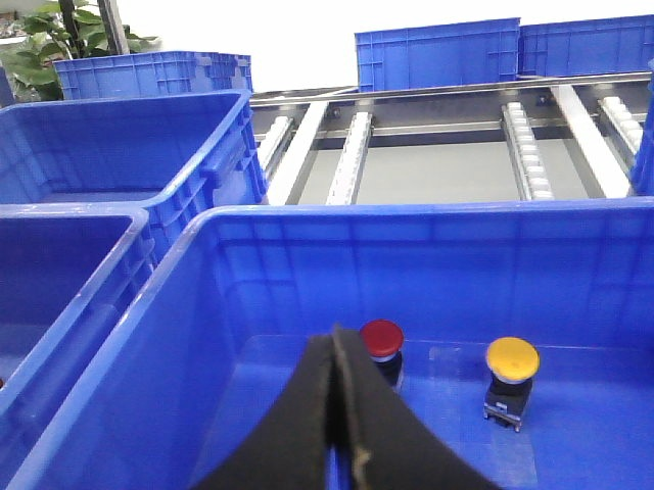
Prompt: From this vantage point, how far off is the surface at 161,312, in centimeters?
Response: Seen from the camera, the surface at 161,312 lies at a depth of 38.6 centimeters.

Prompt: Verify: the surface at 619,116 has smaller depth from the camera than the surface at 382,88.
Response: yes

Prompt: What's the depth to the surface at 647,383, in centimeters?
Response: The estimated depth of the surface at 647,383 from the camera is 44.4 centimeters.

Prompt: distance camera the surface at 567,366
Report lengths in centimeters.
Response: Looking through the camera, the surface at 567,366 is about 46.8 centimeters away.

